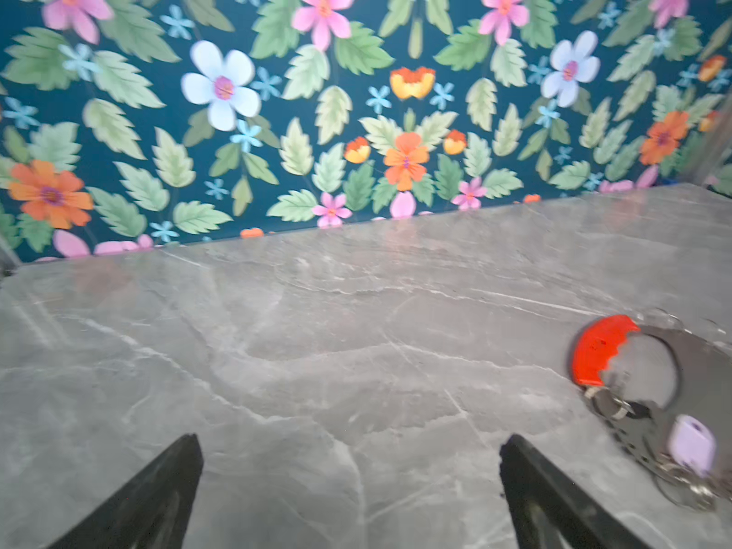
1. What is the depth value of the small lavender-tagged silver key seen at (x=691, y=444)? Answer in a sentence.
The small lavender-tagged silver key seen at (x=691, y=444) lies at roughly 0.236 m from the camera.
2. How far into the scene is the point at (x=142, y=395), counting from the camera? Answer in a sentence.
The point at (x=142, y=395) sits 0.255 m from the camera.
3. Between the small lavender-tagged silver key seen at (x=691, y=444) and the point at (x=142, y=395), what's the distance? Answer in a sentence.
Going straight from the small lavender-tagged silver key seen at (x=691, y=444) to the point at (x=142, y=395) covers 0.433 m.
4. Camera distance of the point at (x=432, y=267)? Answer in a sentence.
The camera is separated from the point at (x=432, y=267) by 0.399 m.
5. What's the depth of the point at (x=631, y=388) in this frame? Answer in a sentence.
The scene depth at the point at (x=631, y=388) is 0.273 m.
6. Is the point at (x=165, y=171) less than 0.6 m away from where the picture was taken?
Yes.
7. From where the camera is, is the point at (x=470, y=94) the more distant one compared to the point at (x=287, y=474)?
Yes.
